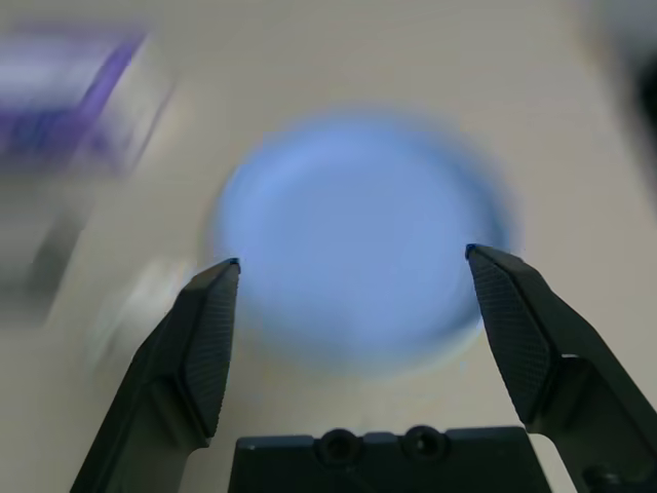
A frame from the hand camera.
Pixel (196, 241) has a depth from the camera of 29.4 cm.
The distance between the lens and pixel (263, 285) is 26.4 cm.
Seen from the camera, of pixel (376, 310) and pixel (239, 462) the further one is pixel (376, 310).
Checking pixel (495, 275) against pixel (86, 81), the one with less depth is pixel (495, 275).
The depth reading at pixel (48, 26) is 41.7 cm.
